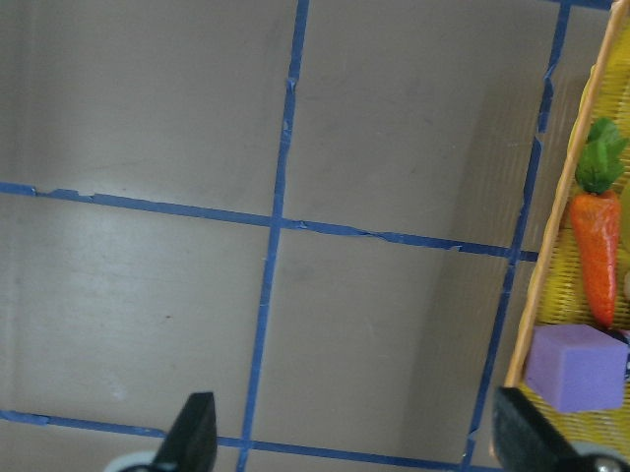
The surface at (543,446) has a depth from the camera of eleven centimetres.
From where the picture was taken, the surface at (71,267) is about forty-four centimetres away.
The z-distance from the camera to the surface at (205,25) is forty-one centimetres.
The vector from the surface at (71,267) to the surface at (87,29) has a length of twenty-two centimetres.
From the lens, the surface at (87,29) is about forty-one centimetres away.
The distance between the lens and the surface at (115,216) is forty-four centimetres.
